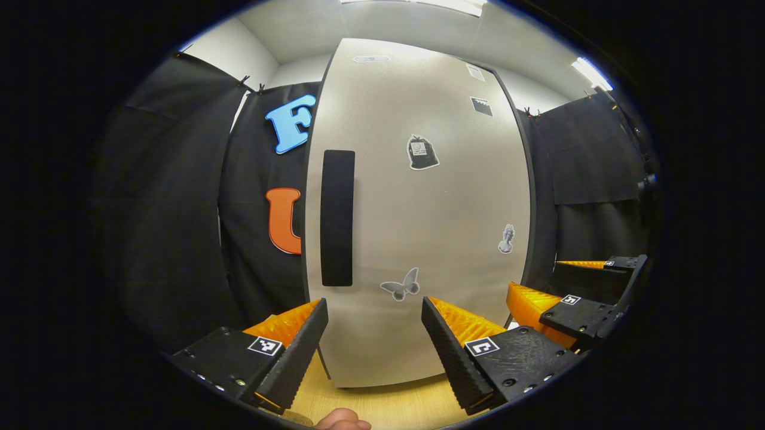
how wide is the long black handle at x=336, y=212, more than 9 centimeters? Nope.
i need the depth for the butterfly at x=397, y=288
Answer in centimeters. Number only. 24.2
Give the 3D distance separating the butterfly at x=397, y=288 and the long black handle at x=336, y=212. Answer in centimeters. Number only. 14.0
